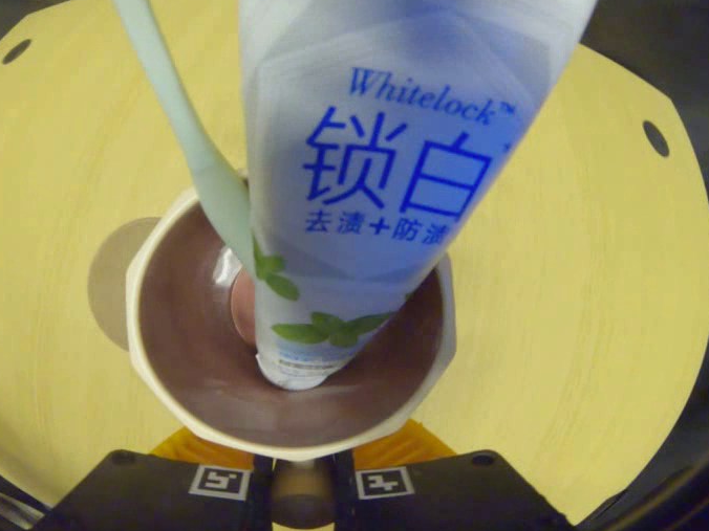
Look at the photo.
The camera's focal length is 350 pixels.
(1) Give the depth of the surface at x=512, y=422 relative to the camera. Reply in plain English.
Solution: The camera is separated from the surface at x=512, y=422 by 19.7 centimetres.
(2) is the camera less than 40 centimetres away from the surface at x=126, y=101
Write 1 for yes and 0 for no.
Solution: 1
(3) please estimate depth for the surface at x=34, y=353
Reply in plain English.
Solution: The camera sees the surface at x=34, y=353 at a depth of 16.0 centimetres.
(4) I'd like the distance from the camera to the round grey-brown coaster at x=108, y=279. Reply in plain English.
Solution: The distance between the lens and the round grey-brown coaster at x=108, y=279 is 18.0 centimetres.
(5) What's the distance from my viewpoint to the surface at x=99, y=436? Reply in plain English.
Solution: Relative to the camera, the surface at x=99, y=436 sits at a depth of 16.0 centimetres.
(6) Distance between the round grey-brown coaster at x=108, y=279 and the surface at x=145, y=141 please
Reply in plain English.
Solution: In the real scene, the round grey-brown coaster at x=108, y=279 and the surface at x=145, y=141 are separated by 11.2 centimetres, point to point.
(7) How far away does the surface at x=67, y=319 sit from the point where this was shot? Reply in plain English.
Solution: Looking through the camera, the surface at x=67, y=319 is about 17.1 centimetres away.
